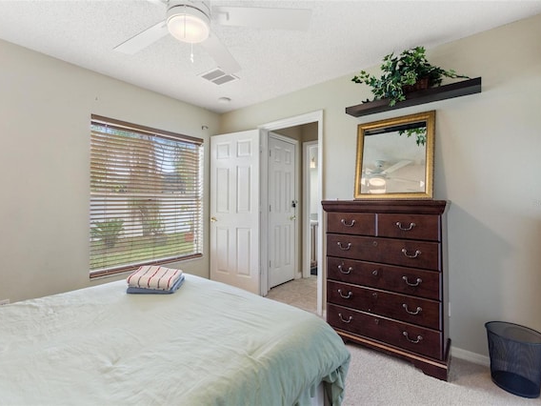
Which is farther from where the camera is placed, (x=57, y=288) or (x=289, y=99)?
(x=289, y=99)

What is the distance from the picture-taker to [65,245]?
8.03 ft

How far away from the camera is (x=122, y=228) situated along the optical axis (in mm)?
2896

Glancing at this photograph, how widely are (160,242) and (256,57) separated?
2328 millimetres

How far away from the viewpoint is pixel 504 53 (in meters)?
2.06

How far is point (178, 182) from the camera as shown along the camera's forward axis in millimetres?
3461

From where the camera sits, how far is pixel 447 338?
2085 mm

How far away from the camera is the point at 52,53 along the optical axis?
2.31 m

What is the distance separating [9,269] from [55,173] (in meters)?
0.87

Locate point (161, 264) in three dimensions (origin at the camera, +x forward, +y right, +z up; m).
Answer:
(3.19, -1.32, -0.74)

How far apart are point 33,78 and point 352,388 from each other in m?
3.51

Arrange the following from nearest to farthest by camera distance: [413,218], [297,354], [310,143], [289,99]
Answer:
[297,354] → [413,218] → [289,99] → [310,143]

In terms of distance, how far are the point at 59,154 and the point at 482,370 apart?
3.91m

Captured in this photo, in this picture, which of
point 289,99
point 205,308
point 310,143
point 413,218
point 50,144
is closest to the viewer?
point 205,308

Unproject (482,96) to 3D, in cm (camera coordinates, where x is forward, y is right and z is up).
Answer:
(212, 163, 82)

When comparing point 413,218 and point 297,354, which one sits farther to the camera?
point 413,218

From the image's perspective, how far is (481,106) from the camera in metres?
2.13

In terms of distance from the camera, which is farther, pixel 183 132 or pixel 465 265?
pixel 183 132

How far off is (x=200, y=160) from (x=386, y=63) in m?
2.52

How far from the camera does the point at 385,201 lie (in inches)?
82.9

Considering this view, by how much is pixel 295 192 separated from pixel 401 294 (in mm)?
2559

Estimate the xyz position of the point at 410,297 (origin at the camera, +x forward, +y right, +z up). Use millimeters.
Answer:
(2000, 1026, -695)

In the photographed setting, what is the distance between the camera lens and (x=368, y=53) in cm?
240
